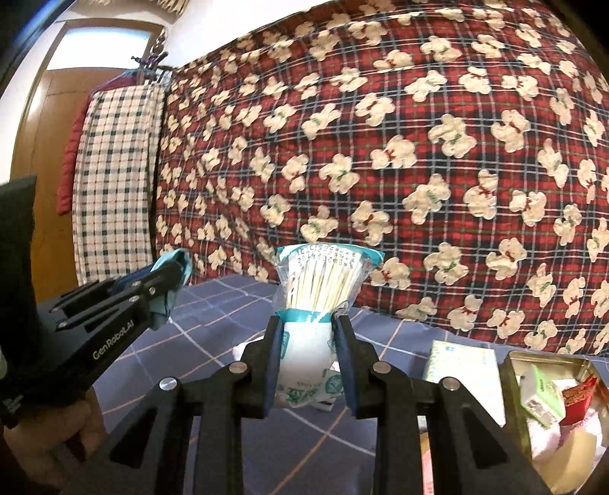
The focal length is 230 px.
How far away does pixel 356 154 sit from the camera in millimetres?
363

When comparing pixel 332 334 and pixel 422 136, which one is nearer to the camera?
pixel 332 334

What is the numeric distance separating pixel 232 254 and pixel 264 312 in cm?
28.7

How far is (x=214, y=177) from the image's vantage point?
564mm

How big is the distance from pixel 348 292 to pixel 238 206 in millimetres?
482

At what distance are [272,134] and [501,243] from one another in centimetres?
48.2

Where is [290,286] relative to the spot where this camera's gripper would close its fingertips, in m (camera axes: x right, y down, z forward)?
(-0.010, -0.023, 0.000)

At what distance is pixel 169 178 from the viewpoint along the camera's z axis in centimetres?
74.2

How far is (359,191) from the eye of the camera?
375mm

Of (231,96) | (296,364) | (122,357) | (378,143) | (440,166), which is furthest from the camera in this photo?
(231,96)

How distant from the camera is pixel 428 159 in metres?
0.302

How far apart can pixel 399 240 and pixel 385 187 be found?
9.1 cm

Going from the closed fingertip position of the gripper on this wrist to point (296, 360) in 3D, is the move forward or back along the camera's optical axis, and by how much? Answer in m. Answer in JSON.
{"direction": "back", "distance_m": 0.024}

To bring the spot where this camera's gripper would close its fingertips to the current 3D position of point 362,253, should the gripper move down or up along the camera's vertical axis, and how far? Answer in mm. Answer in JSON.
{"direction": "up", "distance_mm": 41}

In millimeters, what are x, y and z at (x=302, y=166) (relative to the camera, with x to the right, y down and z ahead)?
(-9, -183, 423)

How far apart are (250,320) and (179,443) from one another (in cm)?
35.2

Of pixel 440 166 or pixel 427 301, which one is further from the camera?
pixel 427 301

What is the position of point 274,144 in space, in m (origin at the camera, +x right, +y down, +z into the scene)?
(-0.070, -0.250, 0.448)

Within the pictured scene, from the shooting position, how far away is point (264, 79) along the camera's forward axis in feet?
1.468

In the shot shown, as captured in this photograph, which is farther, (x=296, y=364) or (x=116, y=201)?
(x=116, y=201)

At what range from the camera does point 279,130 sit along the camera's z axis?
431mm

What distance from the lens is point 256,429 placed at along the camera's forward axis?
7.08 inches

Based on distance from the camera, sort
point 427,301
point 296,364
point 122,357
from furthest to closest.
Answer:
1. point 427,301
2. point 122,357
3. point 296,364

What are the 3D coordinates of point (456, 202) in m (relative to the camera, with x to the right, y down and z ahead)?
(0.229, -0.091, 0.298)

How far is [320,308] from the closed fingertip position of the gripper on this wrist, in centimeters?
1.7

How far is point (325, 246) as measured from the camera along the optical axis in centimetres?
13.6

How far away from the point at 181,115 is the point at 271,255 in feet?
2.122
